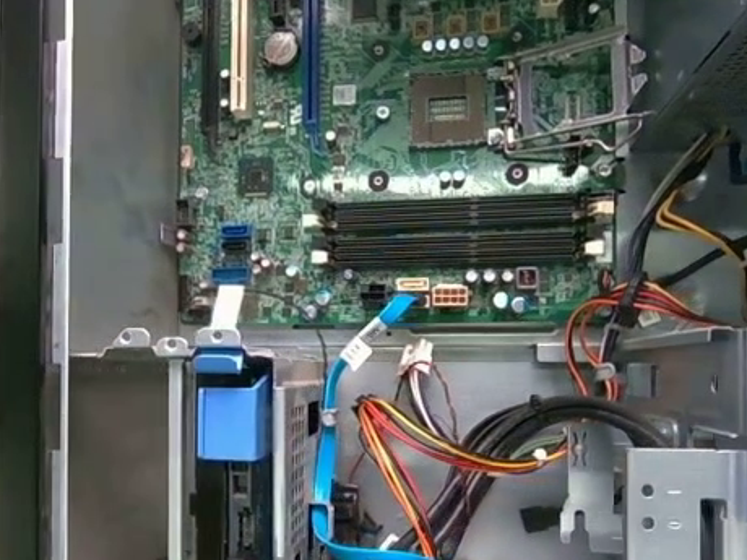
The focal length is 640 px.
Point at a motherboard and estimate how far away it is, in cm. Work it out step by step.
Pixel: (408, 125)
Endpoints: (182, 143), (622, 143)
Size in the image = 622 − 182 = 440 px
True size ≈ 24.4 cm
Depth = focal length × true size ÷ size in the image = 640 × 24.4 ÷ 440 = 35.5 cm
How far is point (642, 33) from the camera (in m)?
0.31
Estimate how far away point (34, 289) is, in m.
0.23
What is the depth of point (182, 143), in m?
0.39
